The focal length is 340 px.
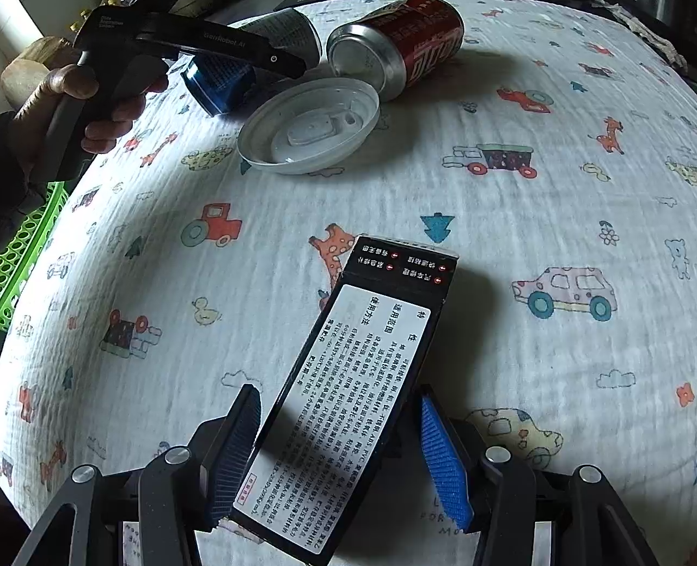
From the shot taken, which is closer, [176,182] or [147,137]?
[176,182]

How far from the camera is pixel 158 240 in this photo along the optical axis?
198 mm

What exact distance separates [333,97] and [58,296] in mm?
274

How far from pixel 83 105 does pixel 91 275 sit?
13.0 cm

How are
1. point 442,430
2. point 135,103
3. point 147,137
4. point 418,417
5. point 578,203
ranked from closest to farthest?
point 442,430, point 418,417, point 578,203, point 135,103, point 147,137

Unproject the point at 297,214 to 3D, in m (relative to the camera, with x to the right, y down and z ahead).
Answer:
(-0.027, -0.038, 0.179)

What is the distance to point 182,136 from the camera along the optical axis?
26.3 cm

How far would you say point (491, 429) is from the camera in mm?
109

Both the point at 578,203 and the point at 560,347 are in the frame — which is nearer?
the point at 560,347

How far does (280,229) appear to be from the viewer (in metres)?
0.18

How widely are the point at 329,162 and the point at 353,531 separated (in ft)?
0.59

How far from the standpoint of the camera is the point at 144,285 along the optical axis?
0.18 m

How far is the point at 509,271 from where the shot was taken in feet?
0.45

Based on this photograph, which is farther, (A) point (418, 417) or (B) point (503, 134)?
(B) point (503, 134)

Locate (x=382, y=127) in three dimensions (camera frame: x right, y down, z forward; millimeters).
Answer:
(23, -102, 201)

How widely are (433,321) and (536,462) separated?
6.9cm

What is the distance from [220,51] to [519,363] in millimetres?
235

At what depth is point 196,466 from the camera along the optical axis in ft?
0.21

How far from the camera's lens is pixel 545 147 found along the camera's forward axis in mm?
169

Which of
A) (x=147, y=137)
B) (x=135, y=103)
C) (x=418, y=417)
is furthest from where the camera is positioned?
(x=147, y=137)

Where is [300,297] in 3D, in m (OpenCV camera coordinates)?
(-0.022, 0.007, 0.153)

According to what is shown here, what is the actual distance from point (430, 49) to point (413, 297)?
0.602 ft

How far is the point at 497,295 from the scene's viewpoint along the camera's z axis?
0.13m
